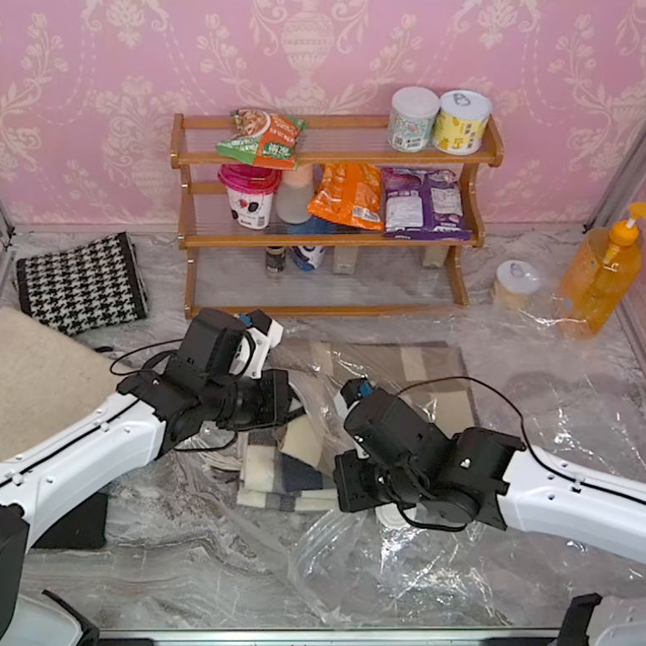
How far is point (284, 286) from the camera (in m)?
1.14
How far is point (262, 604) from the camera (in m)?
0.80
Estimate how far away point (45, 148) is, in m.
1.12
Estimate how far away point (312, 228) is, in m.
1.07
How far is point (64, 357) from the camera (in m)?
0.97
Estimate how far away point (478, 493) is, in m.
0.55
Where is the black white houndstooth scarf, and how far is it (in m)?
(92, 286), 1.086 m
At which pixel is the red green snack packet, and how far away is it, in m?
(262, 137), 0.890 m
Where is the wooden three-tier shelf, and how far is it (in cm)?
(249, 182), 95.2 cm
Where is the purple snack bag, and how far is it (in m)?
(423, 203), 1.015 m
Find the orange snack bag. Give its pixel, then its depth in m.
(348, 193), 1.022 m
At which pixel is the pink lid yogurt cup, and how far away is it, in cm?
(249, 188), 94.1 cm
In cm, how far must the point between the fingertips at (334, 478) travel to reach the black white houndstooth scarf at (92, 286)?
54.1
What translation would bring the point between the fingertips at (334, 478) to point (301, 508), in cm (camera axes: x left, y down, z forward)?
4.1, 6.0, 5.9
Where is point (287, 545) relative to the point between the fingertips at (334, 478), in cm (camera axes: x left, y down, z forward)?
6.4, 5.0, -9.1
